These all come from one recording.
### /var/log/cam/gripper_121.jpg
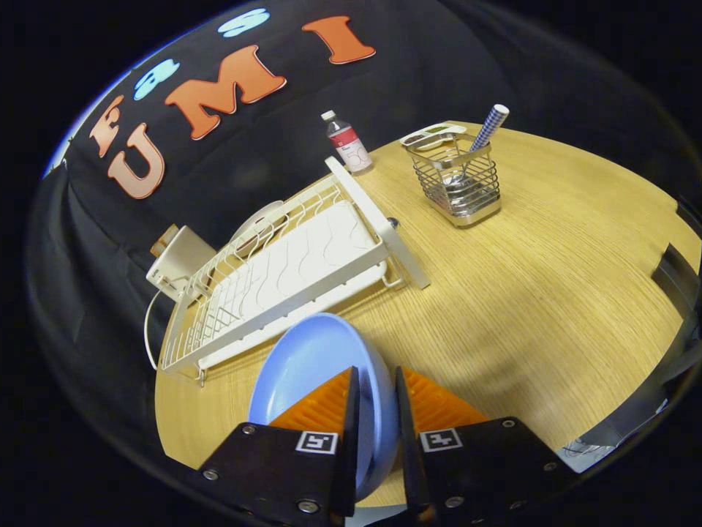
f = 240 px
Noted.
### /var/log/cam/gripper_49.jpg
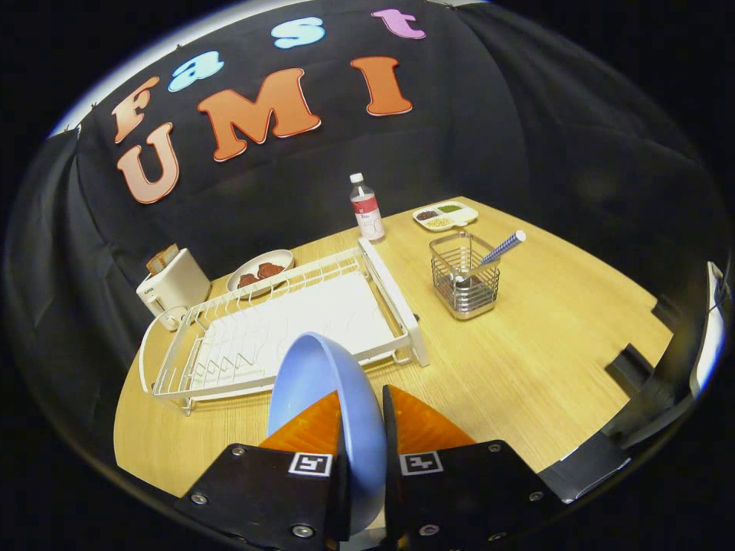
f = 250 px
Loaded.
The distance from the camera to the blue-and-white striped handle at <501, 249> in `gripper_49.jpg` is 229 millimeters.
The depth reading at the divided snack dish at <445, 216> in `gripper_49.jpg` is 622 millimeters.
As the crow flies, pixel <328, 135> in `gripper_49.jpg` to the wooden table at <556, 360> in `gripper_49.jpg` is 785 millimeters.
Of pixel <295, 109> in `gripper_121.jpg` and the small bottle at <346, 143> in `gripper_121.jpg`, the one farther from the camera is pixel <295, 109> in `gripper_121.jpg`.
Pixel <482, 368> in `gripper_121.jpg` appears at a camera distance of 140 millimeters.
